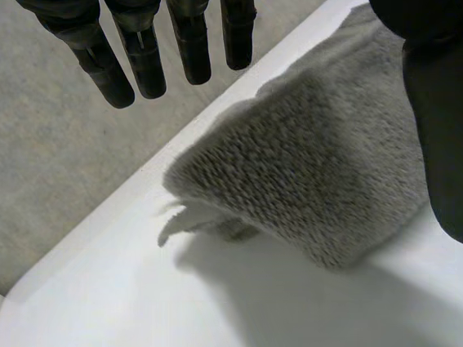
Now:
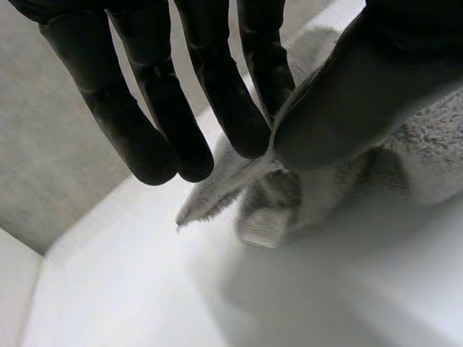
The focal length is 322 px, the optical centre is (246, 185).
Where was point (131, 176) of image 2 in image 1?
[96, 209]
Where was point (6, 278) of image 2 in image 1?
out of view
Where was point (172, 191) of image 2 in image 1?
[126, 228]
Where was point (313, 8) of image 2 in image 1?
[276, 32]
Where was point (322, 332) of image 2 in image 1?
out of view
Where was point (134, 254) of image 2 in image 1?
[82, 299]
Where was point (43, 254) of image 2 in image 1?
[5, 294]
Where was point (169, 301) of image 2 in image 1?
out of view
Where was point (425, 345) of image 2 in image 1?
out of view
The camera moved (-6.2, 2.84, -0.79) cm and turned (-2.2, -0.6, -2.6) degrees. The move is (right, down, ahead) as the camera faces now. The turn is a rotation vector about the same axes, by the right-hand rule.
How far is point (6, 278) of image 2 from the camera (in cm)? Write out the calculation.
Same point in image 1: out of view, so can't triangulate
Depth by eye ≈ 50.0 cm
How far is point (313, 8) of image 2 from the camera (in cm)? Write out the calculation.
Same point in image 1: (276, 32)
Lens distortion: small
With the camera's turn undone = (276, 32) rotated by (2.2, 0.6, 2.6) degrees = (287, 18)
Disparity in x = 287 − 313 = -26 px
Pixels from centre = 287 − 246 = 41 px
Depth = (focal length × move right − pixels from centre × move ahead) / disparity = (322 × (-6.2) − 41 × (-0.79)) / (-26) = (-1996.4 − (-32.39)) / (-26) = -1964.01 / (-26) = 75.5 cm
